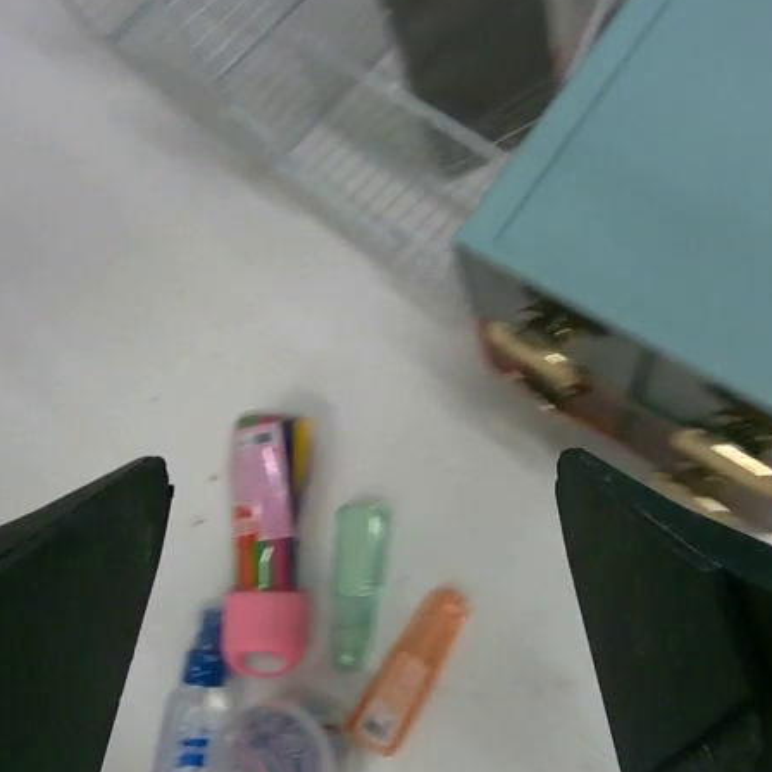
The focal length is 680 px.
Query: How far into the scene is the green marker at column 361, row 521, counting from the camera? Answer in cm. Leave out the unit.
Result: 36.2
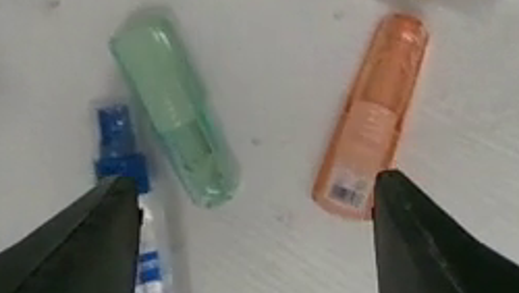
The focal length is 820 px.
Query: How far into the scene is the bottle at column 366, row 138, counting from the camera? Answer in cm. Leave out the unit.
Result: 32.5
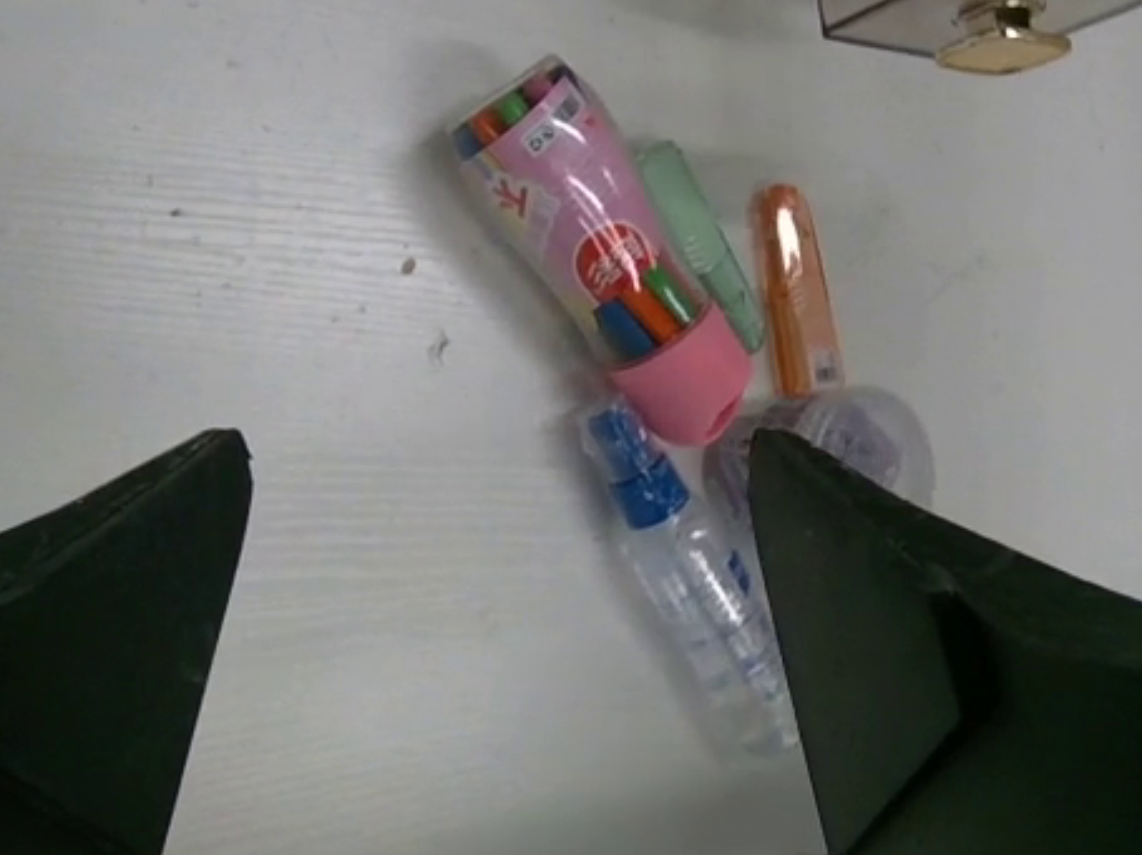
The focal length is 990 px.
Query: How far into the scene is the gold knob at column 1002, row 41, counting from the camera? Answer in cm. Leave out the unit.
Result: 28.0
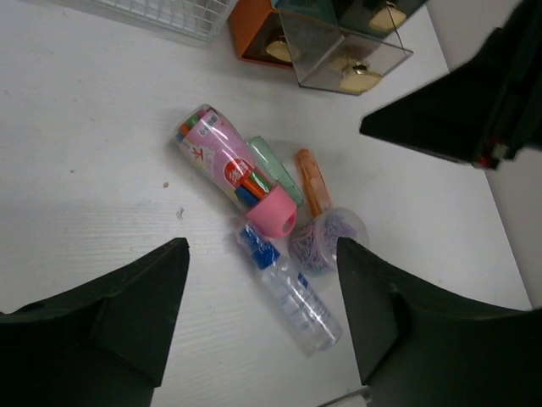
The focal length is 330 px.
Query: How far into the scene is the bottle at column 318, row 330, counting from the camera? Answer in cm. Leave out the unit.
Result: 29.0
